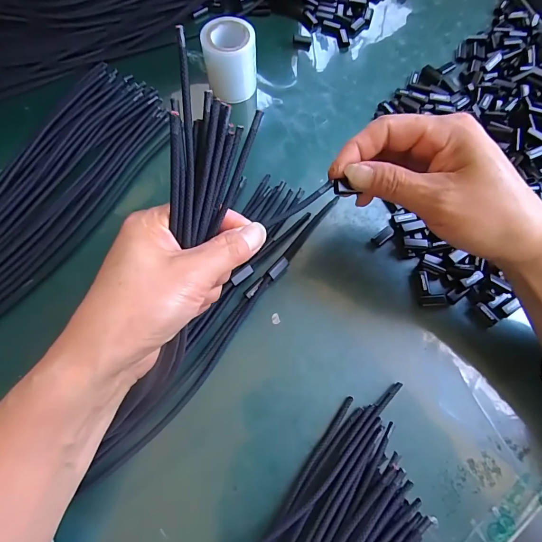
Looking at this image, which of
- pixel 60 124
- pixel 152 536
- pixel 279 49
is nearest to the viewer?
pixel 152 536

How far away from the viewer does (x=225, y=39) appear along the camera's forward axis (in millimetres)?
311

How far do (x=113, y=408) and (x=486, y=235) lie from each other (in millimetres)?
226

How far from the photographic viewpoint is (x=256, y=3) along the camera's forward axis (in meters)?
0.388

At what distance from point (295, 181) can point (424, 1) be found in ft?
0.935

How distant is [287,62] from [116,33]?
0.560ft

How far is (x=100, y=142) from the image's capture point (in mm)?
320

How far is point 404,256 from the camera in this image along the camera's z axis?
0.965ft

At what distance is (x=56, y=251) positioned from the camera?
0.952 ft

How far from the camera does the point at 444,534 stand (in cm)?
22.8

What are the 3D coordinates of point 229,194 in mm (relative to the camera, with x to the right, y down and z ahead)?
(-24, -45, 213)

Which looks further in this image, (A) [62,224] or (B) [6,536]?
(A) [62,224]

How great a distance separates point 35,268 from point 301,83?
0.294 m

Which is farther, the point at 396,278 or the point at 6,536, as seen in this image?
the point at 396,278

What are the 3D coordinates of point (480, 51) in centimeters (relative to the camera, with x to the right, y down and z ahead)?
(21.4, -22.5, 37.1)

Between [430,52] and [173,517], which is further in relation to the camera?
[430,52]

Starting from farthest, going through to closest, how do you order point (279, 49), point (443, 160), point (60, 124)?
point (279, 49), point (60, 124), point (443, 160)

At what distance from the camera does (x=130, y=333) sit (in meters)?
0.168

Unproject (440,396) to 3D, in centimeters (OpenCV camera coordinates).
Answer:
(11.9, 8.8, 25.4)

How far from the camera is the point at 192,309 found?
0.601 feet

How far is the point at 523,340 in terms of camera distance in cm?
26.1

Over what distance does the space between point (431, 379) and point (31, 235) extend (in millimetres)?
323

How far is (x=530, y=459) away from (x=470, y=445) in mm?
40
